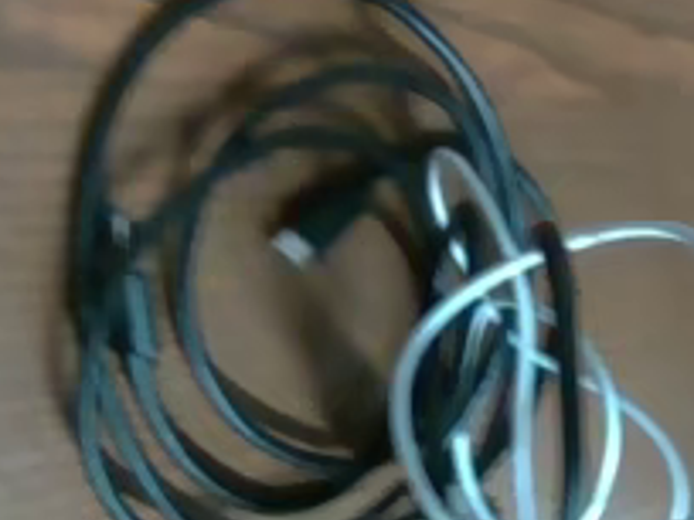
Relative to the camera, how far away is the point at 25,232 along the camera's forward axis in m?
0.229

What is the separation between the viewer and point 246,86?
260mm

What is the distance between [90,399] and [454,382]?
0.312ft

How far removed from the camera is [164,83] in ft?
0.805

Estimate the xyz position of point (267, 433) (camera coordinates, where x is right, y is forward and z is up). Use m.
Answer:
(-0.020, 0.274, -0.044)

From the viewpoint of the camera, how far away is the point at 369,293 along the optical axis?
11.58 inches

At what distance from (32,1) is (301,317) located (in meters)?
0.098

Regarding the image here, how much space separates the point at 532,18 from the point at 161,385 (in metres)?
0.150

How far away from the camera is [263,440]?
0.273m

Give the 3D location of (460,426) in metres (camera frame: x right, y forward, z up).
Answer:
(0.030, 0.288, -0.044)

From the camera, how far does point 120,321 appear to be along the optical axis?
241 millimetres

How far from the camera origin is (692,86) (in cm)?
37.9

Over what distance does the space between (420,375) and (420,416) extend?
1.1 centimetres

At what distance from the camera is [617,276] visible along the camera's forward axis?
0.367 m

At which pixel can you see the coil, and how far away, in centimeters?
(171, 297), 25.5 centimeters
